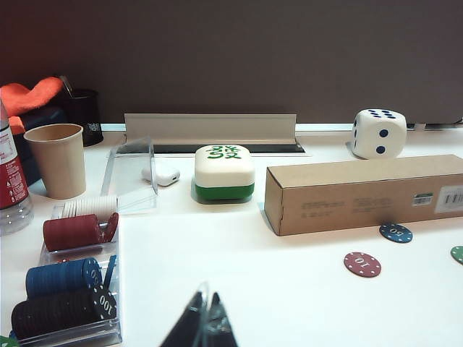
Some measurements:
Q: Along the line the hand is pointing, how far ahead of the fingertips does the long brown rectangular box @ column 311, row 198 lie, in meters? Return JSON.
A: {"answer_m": 0.266}
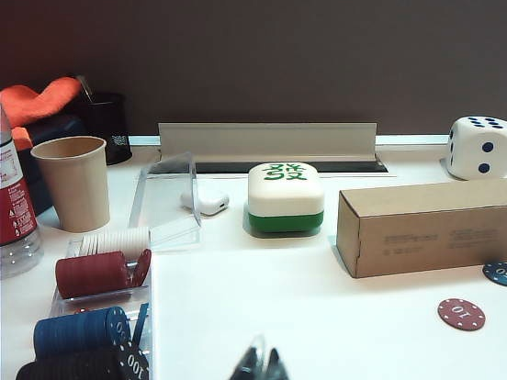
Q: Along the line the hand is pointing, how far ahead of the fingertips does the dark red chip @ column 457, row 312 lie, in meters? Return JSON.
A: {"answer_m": 0.205}
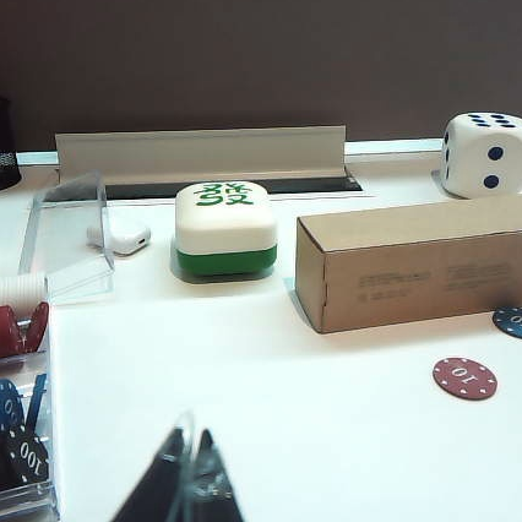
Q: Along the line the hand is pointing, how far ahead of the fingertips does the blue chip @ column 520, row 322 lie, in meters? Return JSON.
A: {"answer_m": 0.264}
